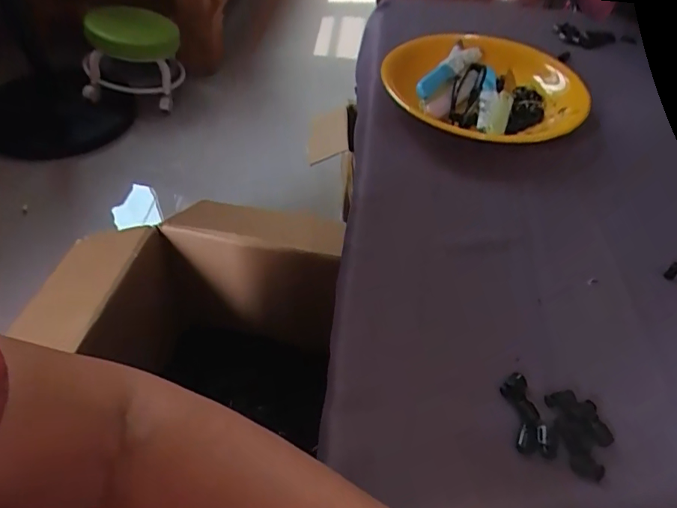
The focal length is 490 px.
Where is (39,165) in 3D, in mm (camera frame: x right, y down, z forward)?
(-739, -217, 1201)

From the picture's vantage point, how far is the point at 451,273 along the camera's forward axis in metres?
0.457

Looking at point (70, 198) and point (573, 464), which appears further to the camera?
point (70, 198)

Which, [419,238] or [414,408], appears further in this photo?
[419,238]

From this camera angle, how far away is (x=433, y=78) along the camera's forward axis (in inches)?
23.24

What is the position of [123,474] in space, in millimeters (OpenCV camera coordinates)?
(-115, 118, 261)

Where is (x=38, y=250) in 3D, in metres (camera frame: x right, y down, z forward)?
(-0.802, -0.009, 1.300)

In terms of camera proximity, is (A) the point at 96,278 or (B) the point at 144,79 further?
(B) the point at 144,79

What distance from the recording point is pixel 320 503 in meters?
0.259

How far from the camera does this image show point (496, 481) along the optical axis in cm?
31.5

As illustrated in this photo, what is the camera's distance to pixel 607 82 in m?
0.768

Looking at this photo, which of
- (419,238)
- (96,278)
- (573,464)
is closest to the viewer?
(573,464)

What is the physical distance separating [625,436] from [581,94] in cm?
40.9

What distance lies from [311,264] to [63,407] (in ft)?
1.742

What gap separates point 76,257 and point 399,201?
0.581 meters

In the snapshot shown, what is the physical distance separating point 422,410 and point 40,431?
233 millimetres

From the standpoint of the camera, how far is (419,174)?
480 mm

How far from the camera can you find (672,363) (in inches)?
15.28

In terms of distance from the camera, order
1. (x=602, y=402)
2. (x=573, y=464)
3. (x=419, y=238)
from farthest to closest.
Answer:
(x=419, y=238) > (x=602, y=402) > (x=573, y=464)

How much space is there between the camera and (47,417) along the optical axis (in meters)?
0.252

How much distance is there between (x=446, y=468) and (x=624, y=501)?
11.2 centimetres

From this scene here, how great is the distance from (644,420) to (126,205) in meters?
2.124

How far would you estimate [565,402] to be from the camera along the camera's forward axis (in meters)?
0.353
